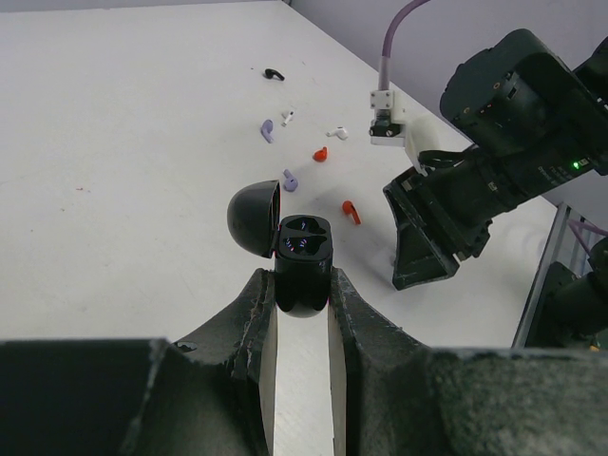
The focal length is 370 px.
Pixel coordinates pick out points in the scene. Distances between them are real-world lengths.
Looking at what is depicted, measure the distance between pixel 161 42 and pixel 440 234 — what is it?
47.3cm

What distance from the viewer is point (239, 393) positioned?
0.060 m

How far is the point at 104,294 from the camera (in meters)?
0.289

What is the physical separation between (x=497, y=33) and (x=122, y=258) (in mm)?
686

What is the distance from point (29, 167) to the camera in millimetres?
332

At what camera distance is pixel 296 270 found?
12.2cm

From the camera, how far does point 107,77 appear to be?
0.444 meters

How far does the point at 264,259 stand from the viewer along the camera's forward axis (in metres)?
0.364

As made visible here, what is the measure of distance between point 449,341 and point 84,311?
1.111 feet

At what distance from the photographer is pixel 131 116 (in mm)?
418

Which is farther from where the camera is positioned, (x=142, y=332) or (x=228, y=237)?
(x=228, y=237)

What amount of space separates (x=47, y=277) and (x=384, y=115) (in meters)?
0.306

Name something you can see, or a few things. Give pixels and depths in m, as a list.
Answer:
- black charging case (304, 249): 0.124 m

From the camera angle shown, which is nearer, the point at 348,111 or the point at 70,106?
the point at 70,106

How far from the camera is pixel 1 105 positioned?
362 mm

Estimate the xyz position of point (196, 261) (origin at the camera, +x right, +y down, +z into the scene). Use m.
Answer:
(-0.097, 0.027, 0.335)

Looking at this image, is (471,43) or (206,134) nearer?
(206,134)

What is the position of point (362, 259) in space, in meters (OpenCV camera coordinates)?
(0.064, 0.031, 0.411)
